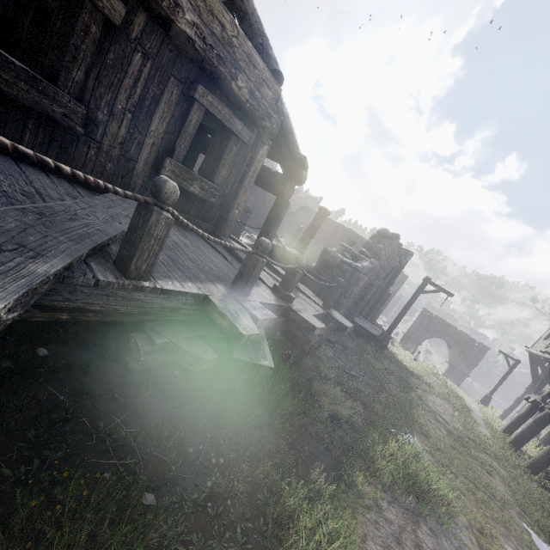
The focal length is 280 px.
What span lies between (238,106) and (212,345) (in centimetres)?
393

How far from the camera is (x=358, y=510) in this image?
3.99 metres

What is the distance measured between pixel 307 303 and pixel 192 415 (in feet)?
10.7

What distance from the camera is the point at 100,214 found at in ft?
8.65

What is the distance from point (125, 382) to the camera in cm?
375

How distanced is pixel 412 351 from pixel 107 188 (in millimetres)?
31228

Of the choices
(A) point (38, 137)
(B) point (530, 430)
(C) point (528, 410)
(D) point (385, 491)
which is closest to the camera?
(A) point (38, 137)

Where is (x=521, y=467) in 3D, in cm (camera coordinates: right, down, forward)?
(949, 744, 1060)

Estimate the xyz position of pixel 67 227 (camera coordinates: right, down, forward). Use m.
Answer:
(-1.49, -0.34, 1.98)

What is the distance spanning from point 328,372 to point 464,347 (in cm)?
3035

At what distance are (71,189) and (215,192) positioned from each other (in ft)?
7.79

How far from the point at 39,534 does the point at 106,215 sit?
2599 mm

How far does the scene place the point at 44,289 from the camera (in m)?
1.45

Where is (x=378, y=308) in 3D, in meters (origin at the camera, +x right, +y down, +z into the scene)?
(9.84, 3.15, 26.14)

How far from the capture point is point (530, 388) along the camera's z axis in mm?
22875

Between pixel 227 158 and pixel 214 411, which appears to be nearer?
pixel 214 411

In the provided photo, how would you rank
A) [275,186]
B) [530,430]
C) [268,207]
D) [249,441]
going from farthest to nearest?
1. [268,207]
2. [530,430]
3. [275,186]
4. [249,441]

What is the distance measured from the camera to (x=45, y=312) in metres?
1.62

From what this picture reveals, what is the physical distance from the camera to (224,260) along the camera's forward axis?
4.61 m

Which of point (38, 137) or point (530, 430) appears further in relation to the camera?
point (530, 430)

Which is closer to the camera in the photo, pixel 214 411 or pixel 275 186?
pixel 214 411

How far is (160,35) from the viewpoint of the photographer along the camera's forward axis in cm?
337

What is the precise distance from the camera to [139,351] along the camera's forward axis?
233 centimetres
